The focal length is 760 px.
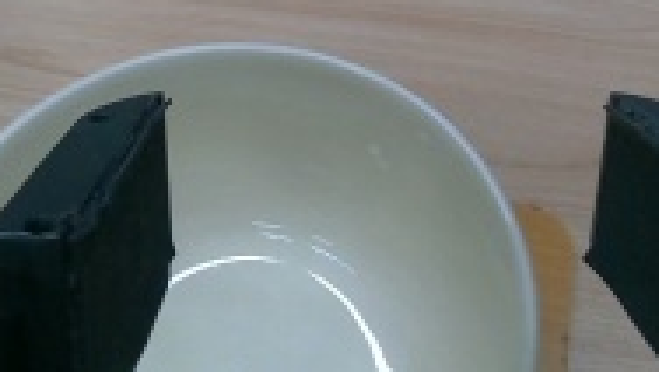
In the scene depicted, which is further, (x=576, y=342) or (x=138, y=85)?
(x=576, y=342)

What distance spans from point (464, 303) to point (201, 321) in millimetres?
76

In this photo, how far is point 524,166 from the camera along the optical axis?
241 millimetres

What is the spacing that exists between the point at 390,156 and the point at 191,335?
7.5 cm

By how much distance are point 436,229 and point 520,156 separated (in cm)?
7.7

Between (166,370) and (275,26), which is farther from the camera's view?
(275,26)

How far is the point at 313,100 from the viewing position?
7.10 inches

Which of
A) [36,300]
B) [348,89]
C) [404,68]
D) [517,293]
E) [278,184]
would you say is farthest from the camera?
[404,68]

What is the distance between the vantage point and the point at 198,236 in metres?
0.212

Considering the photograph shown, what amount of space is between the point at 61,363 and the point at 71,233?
0.48 inches

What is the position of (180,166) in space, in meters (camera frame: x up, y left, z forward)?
(0.005, 0.038, 0.195)

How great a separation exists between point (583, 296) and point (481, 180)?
0.079 metres

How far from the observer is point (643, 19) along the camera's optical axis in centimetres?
27.3

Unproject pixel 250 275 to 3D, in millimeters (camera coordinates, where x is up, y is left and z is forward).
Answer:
(-24, 22, 216)

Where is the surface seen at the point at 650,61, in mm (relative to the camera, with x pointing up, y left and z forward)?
(43, -112, 262)

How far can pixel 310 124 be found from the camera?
0.185 metres

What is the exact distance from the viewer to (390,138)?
0.177 meters

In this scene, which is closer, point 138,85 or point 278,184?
point 138,85

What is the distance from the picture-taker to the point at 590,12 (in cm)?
27.4

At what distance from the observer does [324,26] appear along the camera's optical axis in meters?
0.272

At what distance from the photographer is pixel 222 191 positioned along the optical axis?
0.204 metres

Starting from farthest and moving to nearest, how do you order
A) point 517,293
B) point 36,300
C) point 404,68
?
point 404,68 → point 517,293 → point 36,300

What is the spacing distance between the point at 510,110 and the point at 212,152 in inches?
4.27
